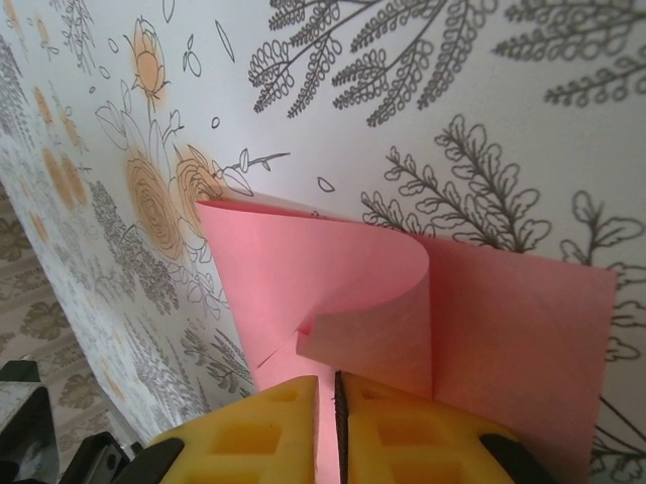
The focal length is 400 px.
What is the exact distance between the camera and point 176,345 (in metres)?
0.192

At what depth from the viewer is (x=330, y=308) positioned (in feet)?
0.276

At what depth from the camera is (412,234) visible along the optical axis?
6.4 cm

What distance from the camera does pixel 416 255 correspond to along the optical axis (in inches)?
2.50

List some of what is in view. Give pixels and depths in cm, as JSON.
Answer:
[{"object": "orange flower", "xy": [151, 192], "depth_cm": 13.8}]

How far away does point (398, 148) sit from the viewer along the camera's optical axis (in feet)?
0.194

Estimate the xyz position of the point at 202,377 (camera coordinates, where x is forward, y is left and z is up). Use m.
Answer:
(0.182, 0.057, -0.063)

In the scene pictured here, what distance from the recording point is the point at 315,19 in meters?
0.061

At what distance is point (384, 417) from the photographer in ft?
0.228

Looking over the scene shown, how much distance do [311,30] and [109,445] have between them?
189 millimetres

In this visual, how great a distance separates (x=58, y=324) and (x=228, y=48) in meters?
0.724

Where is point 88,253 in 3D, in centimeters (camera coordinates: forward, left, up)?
(26.4, 16.1, -0.8)

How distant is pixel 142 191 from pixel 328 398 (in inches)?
3.94

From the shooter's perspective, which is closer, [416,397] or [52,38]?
[416,397]

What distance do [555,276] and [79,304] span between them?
0.456 meters

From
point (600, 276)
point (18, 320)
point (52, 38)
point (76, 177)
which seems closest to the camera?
point (600, 276)

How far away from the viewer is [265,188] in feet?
0.287

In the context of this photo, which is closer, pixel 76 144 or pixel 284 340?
pixel 284 340
